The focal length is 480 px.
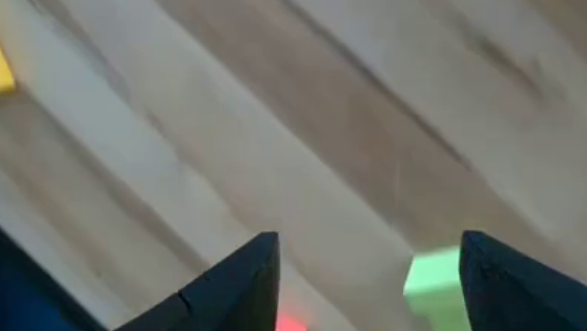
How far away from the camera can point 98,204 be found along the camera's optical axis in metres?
0.266

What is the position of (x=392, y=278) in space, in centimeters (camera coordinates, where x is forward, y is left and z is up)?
(21.3, -4.5, -5.1)

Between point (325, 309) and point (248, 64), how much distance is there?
12.1 centimetres

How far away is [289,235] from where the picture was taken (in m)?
0.227

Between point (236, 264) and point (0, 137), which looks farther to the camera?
point (0, 137)

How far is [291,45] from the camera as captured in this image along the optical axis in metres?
0.198

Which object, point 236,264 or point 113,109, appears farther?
point 113,109

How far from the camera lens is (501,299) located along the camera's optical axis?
0.082m

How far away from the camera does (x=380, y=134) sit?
7.68 inches

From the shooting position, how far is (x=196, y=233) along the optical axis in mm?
248

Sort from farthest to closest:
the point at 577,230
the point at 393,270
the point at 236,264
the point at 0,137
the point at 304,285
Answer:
the point at 0,137, the point at 304,285, the point at 393,270, the point at 577,230, the point at 236,264

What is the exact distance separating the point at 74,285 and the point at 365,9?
0.233m

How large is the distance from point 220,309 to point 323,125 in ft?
0.462

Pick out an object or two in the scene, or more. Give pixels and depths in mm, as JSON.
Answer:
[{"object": "light green block", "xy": [445, 324], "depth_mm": 190}]

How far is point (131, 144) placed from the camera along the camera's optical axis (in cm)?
24.5

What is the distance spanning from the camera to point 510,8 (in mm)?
163

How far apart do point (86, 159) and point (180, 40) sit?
0.291 feet

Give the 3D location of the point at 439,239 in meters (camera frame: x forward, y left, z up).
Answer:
(0.200, -0.062, -0.032)
